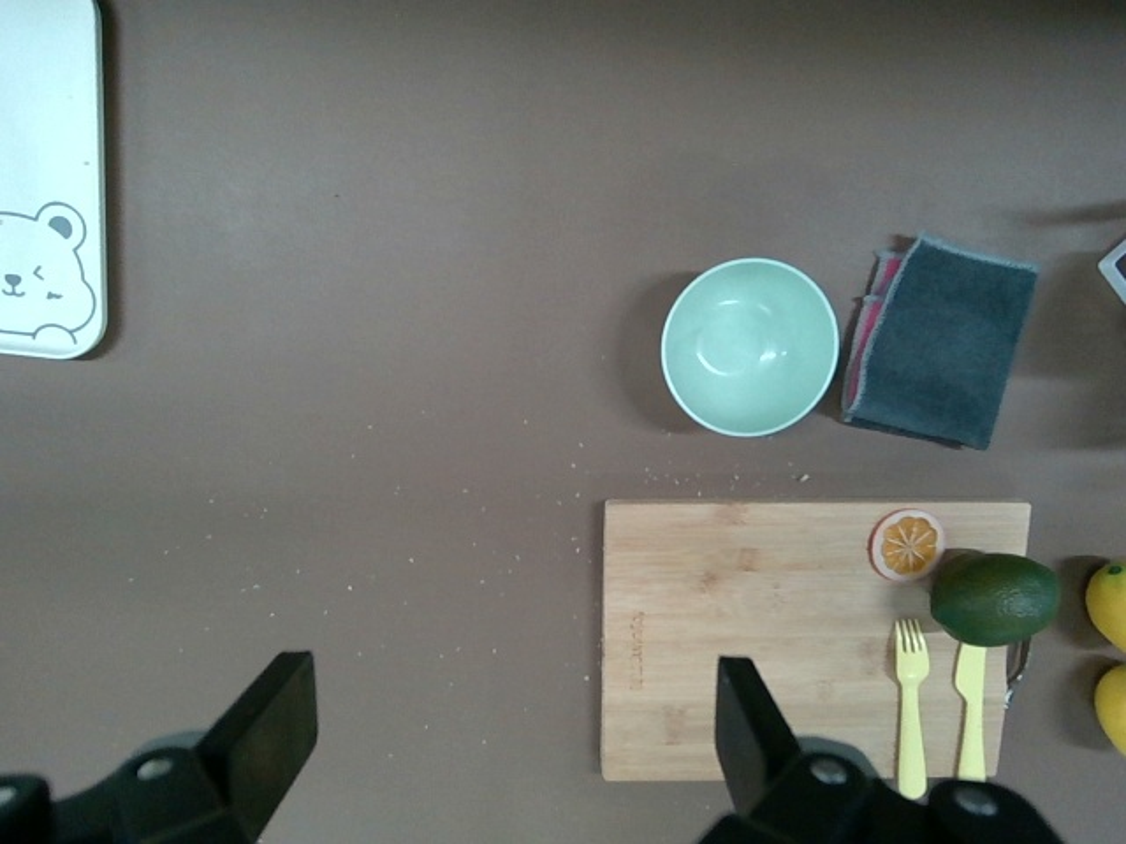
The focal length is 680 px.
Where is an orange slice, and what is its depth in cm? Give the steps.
Pixel: (908, 540)
Endpoints: (870, 545), (943, 545)
Size in the image = 943 − 870 = 73 px
Real size ≈ 5.7 cm
Depth = focal length × real size ÷ size in the image = 680 × 5.7 ÷ 73 = 53.1 cm
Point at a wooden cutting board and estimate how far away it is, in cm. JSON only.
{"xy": [771, 584], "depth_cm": 52.6}
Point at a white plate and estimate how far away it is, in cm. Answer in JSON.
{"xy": [53, 206], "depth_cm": 48.2}
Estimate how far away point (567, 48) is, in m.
0.471
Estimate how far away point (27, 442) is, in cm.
51.6
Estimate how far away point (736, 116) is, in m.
0.479
